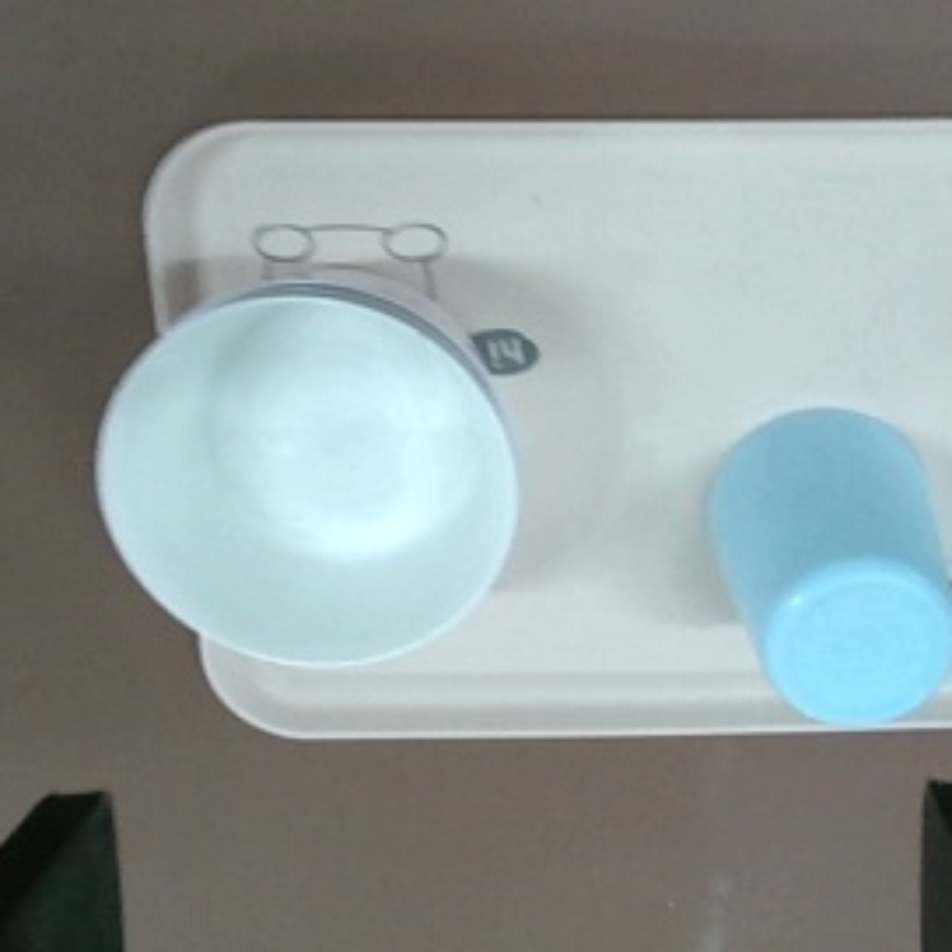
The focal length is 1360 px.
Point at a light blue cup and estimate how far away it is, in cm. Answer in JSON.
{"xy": [824, 519], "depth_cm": 39.2}
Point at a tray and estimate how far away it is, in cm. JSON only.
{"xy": [666, 281], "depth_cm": 42.9}
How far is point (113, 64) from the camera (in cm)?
40.2
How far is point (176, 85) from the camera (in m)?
0.405
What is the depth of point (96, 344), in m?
0.434
